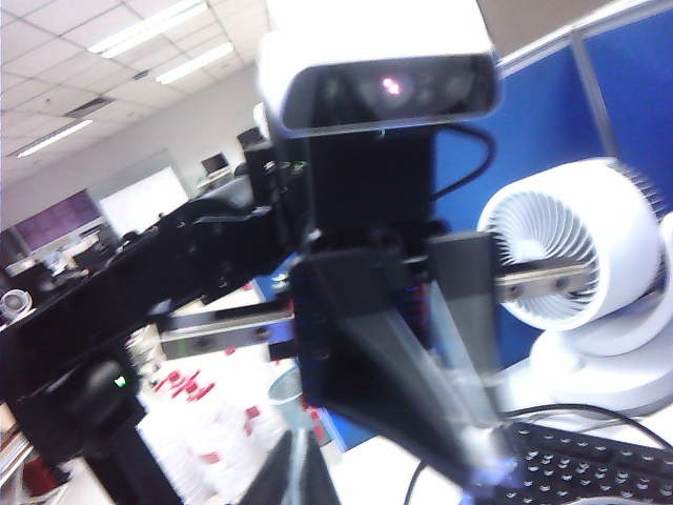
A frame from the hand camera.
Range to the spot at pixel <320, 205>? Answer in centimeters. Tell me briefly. About 17.6 cm from the camera.
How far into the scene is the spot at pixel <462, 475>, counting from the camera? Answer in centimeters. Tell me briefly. 11.3 cm from the camera.
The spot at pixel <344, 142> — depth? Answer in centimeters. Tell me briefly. Maybe 16.5 cm.
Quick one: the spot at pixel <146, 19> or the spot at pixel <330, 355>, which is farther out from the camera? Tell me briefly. The spot at pixel <146, 19>.
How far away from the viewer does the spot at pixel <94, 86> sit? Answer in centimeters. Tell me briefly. About 461.4 cm.
